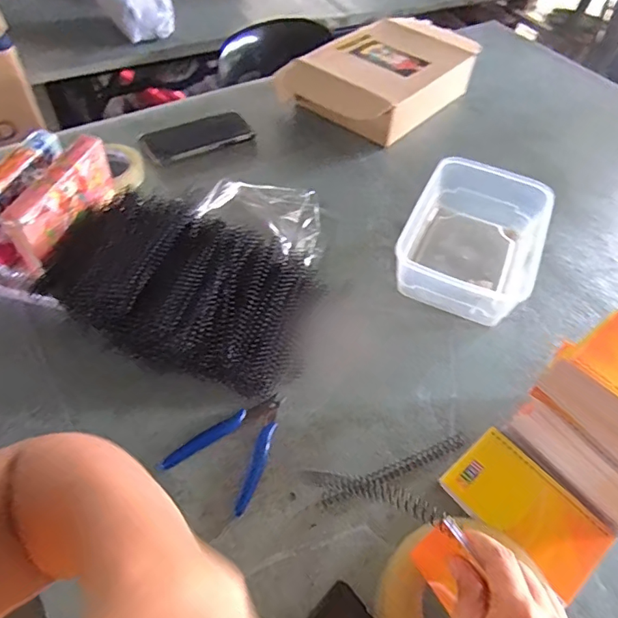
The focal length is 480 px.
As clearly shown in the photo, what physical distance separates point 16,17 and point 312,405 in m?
1.556

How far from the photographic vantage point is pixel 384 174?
0.751m

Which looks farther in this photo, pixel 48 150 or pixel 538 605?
pixel 48 150

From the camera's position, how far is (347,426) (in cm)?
48.3

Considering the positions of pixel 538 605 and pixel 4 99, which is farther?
pixel 4 99

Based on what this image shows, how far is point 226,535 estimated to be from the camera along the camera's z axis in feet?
1.357

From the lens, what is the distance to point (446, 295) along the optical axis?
575 millimetres

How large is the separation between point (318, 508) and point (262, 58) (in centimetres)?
128.0

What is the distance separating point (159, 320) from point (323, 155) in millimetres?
446

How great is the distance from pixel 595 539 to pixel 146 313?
1.455 ft

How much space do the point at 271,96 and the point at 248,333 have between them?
0.556 m

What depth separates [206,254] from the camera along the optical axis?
510 millimetres

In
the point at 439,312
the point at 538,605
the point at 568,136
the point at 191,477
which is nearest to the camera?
the point at 538,605

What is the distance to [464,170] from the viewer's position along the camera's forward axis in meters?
0.708

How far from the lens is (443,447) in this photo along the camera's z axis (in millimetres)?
465

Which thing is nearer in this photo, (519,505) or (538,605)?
(538,605)

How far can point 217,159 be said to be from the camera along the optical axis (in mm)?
766

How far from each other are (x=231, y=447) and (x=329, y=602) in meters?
0.170

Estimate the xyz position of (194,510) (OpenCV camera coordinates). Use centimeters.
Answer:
(-10.2, 18.1, 42.8)

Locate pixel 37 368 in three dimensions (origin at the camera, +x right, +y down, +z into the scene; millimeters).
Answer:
(-287, 64, 519)

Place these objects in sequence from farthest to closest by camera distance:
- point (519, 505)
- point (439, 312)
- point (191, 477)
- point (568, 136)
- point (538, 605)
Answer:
point (568, 136), point (439, 312), point (191, 477), point (519, 505), point (538, 605)

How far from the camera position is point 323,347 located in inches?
21.30

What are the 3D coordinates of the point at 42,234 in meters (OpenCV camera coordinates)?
(-0.293, -0.081, 0.543)
